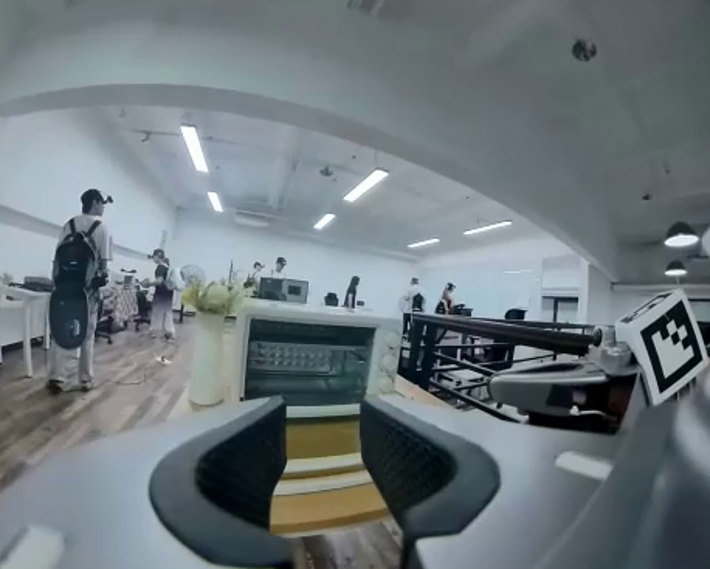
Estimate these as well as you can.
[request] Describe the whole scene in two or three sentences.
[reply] A gripper with two dark fingers points toward a pale toaster oven, with a white vase of flowers beside it. Behind it is a large white room with ceiling lights and a wooden floor, where several people in caps are standing. A dark railing runs along the right side, near a block with a black-and-white marker on it.
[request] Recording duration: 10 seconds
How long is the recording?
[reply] 10 seconds
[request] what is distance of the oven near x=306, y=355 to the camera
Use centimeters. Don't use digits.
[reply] sixty-two centimetres
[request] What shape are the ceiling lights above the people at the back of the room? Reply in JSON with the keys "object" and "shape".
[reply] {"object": "ceiling lights", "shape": "long rectangle"}
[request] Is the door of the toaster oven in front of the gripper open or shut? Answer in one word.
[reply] Shut
